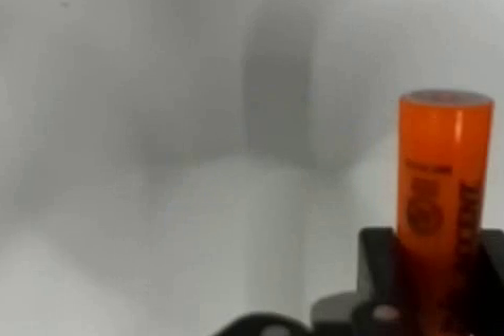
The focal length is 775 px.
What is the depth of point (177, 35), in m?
0.210
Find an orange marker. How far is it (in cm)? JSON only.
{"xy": [442, 169], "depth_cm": 15.3}
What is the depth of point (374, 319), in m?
0.126
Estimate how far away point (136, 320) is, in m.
0.239
